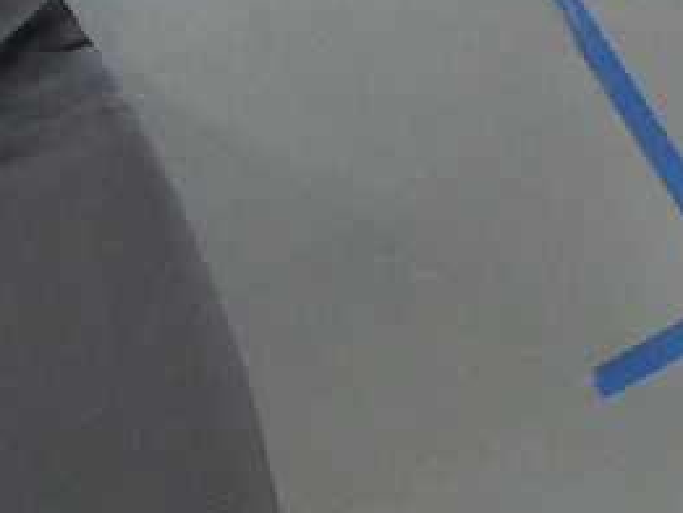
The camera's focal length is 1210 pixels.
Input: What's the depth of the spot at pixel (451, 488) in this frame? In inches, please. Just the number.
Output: 15.3
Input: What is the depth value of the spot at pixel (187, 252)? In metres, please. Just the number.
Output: 0.402
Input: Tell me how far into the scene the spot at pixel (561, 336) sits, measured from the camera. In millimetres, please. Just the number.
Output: 398
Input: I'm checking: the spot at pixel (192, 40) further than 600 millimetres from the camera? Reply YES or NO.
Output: NO
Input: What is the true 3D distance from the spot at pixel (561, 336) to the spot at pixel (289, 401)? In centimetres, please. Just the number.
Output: 9.0
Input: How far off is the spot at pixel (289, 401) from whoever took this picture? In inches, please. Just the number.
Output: 15.5
